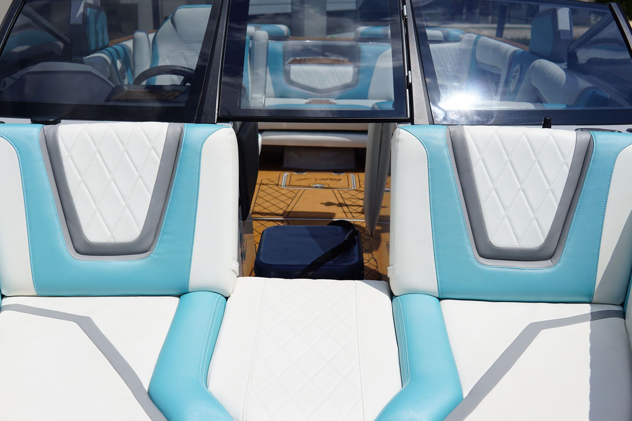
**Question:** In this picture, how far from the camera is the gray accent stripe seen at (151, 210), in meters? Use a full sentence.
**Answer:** The range from the camera to the gray accent stripe seen at (151, 210) is 2.038m.

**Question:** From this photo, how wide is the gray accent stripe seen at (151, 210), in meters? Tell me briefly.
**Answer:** The gray accent stripe seen at (151, 210) is roughly 0.412m across.

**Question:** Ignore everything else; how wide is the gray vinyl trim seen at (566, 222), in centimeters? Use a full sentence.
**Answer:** Measured across, the gray vinyl trim seen at (566, 222) comes to 32.3cm.

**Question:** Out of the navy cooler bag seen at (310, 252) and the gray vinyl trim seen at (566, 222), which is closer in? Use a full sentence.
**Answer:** Between the gray vinyl trim seen at (566, 222) and the navy cooler bag seen at (310, 252), the nearer to the camera turns out to be the gray vinyl trim.

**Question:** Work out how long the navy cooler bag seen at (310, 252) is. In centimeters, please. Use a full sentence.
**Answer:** The maximum extent of the navy cooler bag seen at (310, 252) is roughly 35.0cm.

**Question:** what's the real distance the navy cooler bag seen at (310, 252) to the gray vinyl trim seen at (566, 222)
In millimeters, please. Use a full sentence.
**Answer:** The estimated distance from the gray vinyl trim seen at (566, 222) to the navy cooler bag seen at (310, 252) is 837mm.

